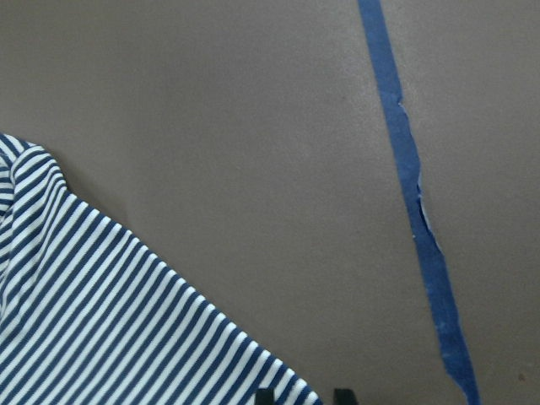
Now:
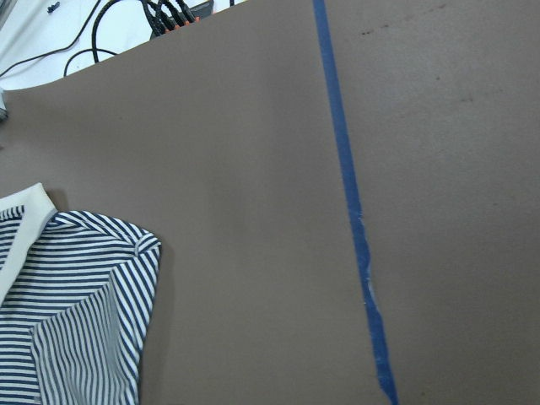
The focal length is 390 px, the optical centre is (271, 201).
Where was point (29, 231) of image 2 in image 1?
out of view
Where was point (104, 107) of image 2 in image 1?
out of view
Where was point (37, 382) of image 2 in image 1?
out of view
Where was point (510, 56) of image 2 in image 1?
out of view
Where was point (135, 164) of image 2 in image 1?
out of view
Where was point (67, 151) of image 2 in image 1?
out of view
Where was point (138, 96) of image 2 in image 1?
out of view
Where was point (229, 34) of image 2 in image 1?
out of view
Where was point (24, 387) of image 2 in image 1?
out of view
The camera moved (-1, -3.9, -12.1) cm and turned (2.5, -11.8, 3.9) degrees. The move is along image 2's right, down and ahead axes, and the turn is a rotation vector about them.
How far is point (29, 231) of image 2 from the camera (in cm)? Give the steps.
Match in image 1: out of view, so can't triangulate
Depth ≈ 43.7 cm
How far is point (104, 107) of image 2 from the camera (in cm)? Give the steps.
Match in image 1: out of view, so can't triangulate
Depth ≈ 43.8 cm
